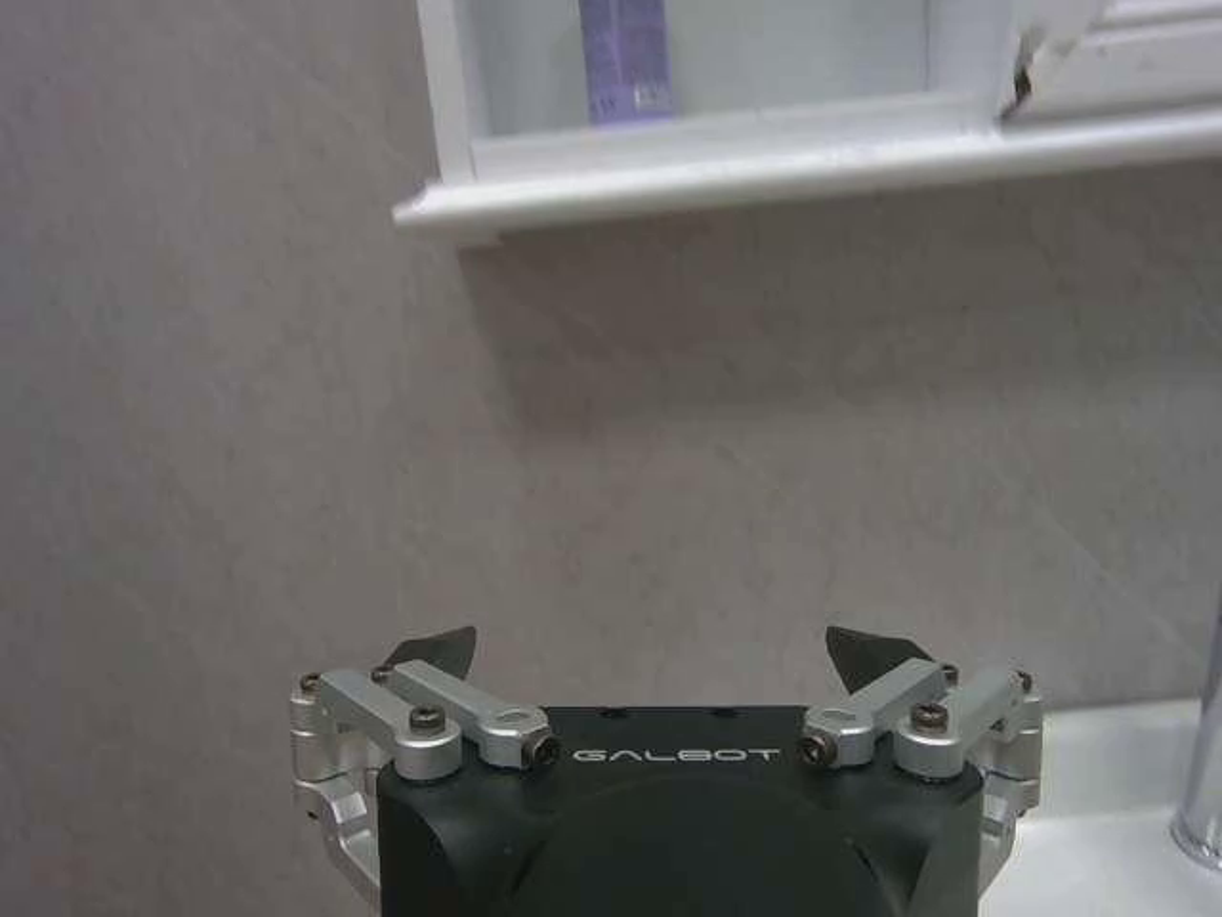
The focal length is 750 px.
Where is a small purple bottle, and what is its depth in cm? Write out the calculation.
Pixel: (625, 29)
Edges: (587, 63), (667, 56)
Apparent size = √((667 - 587)² + (63 - 56)²) = 80 px
True size ≈ 4.1 cm
Depth = focal length · true size / apparent size = 750 · 4.1 / 80 = 38.4 cm
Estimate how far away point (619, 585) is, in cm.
53.0
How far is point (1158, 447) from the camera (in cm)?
50.3
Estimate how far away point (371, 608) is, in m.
0.537
